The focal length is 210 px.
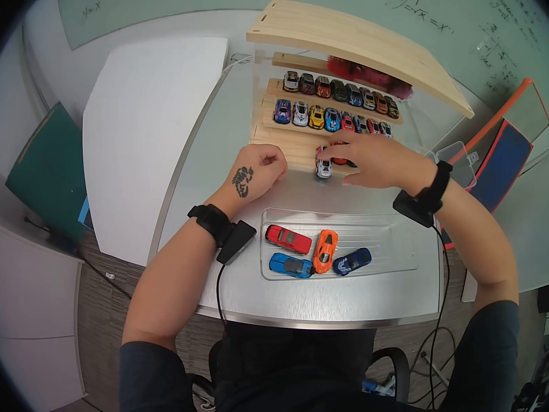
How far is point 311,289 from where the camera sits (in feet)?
1.043

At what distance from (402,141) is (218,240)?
0.497m

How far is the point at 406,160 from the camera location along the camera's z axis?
23.1 cm

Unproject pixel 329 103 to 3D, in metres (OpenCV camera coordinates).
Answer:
(0.112, -0.212, 0.391)

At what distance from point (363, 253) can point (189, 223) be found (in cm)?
27.9

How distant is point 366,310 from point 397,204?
0.628ft

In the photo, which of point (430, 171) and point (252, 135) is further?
point (252, 135)

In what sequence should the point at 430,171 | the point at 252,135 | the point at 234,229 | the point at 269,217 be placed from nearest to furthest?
the point at 430,171 < the point at 234,229 < the point at 269,217 < the point at 252,135

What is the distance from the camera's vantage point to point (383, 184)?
264 millimetres

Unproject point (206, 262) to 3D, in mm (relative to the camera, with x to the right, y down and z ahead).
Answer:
(-98, 81, 284)

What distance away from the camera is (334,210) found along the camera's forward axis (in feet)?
1.228

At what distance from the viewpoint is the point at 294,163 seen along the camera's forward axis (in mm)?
398

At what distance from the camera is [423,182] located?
0.215 metres

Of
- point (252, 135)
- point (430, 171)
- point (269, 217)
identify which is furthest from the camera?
point (252, 135)

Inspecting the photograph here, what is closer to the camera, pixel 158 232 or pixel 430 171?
pixel 430 171

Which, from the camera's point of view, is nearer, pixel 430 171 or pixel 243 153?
pixel 430 171

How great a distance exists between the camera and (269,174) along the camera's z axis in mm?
305

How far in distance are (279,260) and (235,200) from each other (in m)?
0.114

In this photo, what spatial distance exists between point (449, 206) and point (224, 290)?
13.72 inches

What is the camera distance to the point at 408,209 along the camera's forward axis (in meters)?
0.267

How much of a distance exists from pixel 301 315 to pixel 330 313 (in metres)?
0.049

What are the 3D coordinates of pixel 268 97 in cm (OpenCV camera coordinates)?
(-1.7, -25.4, 44.8)

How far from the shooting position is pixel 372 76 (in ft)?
1.072
